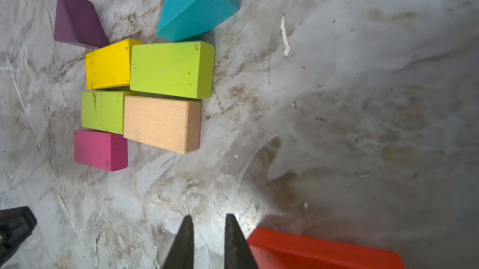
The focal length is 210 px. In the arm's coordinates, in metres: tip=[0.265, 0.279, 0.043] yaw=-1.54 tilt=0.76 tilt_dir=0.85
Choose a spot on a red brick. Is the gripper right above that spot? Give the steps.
Red brick: pixel (329, 264)
Going straight down, the gripper lands at: (239, 205)
Gap right in the picture ≈ 0.046 m
Gap up in the picture ≈ -0.006 m
Picture right, in the arm's axes = (cos(yaw), sin(yaw)) = (cos(-1.54), sin(-1.54)) = (0.031, -1.000)
Picture up, in the arm's axes = (-sin(yaw), cos(yaw)) = (1.000, 0.031)
Move = gap right × picture right + gap up × picture up = 0.046 × (0.031, -1.000) + (-0.006) × (1.000, 0.031) = (-0.005, -0.046) m
Goal = tip + move = (0.265, 0.279) + (-0.005, -0.046) = (0.260, 0.233) m
Distance to move = √((-0.005)² + (-0.046)²) = 0.046 m
Lined up (within 0.02 m)? 0.046 ≥ 0.02, so no
